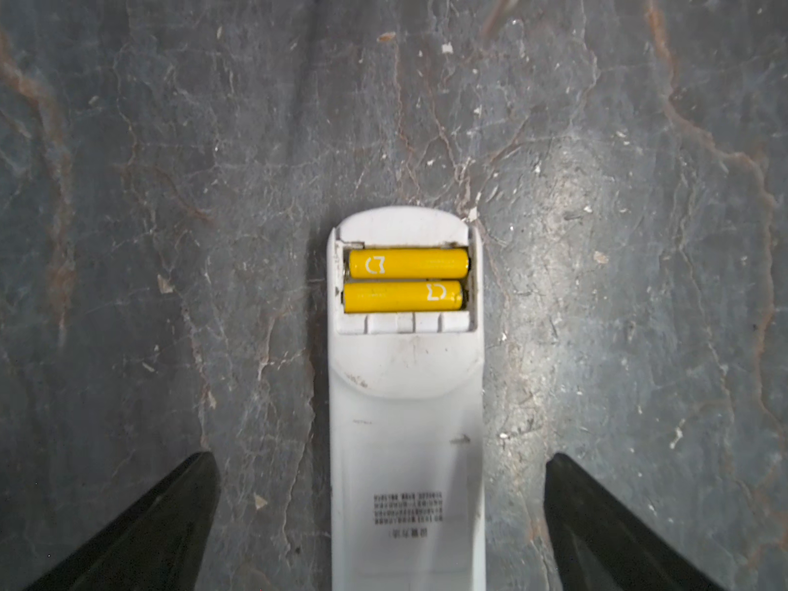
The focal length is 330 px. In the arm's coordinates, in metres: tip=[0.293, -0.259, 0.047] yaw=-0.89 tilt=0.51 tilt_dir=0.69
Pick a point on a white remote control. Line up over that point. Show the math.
White remote control: at (406, 435)
Spot straight below the gripper: (375, 444)
Error right in the image ≈ 0.010 m
Error up in the image ≈ 0.003 m
Image right, in the arm's axes = (cos(yaw), sin(yaw)) = (cos(-0.89), sin(-0.89)) = (0.629, -0.777)
Image up, in the arm's axes = (-sin(yaw), cos(yaw)) = (0.777, 0.629)
Move = error right * image right + error up * image up = 0.010 * (0.629, -0.777) + 0.003 * (0.777, 0.629) = (0.009, -0.006) m
New position = tip + move = (0.293, -0.259) + (0.009, -0.006) = (0.302, -0.265) m
Distance to move = sqrt(0.009^2 + (-0.006)^2) = 0.011 m
Already lined up (within 0.02 m)? 0.011 < 0.02, so yes
